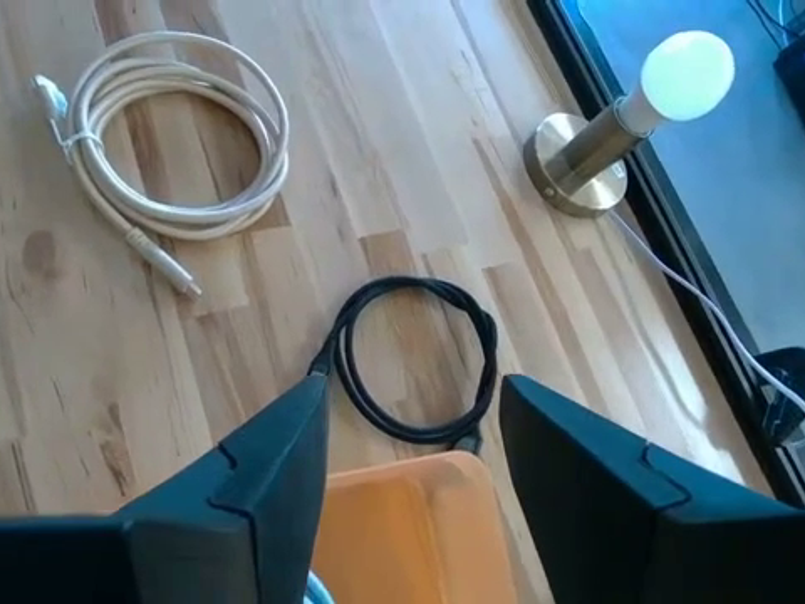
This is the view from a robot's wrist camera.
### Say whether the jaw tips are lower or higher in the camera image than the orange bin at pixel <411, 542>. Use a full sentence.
The jaw tips are higher in the camera image.

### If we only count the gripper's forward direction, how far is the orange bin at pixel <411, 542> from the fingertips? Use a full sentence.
The forward distance from the fingertips along the gripper's axis to the orange bin at pixel <411, 542> is 16.4 cm.

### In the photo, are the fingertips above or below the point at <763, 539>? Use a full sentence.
The fingertips appear above the point at <763, 539> in the photo.

